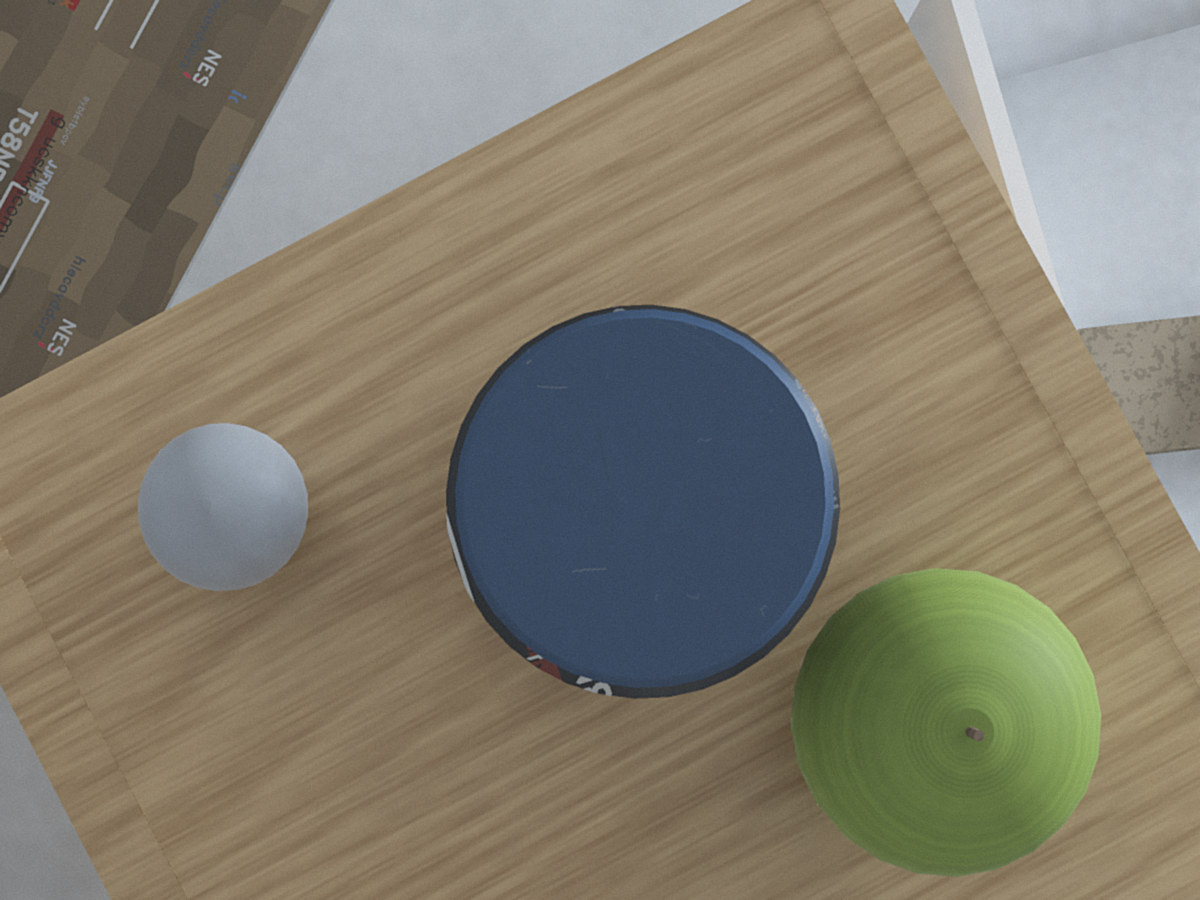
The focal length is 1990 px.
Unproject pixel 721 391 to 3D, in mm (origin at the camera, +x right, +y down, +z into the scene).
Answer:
(25, -12, 415)

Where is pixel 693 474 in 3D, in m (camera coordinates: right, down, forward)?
(0.019, 0.005, 0.414)

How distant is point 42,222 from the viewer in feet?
5.729

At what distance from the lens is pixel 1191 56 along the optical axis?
37.28 inches

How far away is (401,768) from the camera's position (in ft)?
1.724

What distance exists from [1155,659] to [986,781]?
0.305 ft

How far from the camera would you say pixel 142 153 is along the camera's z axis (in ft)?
5.741

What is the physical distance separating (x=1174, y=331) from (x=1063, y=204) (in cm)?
9.1

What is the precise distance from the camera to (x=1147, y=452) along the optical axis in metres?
0.892

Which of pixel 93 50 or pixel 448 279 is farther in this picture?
pixel 93 50

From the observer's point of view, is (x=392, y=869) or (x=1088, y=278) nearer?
(x=392, y=869)

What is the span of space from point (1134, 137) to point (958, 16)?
0.249 metres

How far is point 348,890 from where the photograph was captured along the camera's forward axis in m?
0.523

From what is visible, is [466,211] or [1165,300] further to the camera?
[1165,300]

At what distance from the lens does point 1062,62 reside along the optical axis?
94.5 centimetres

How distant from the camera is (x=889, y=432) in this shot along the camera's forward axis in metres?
0.531

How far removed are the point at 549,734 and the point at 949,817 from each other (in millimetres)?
115

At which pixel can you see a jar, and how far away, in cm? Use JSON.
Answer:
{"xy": [642, 501], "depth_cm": 41.4}
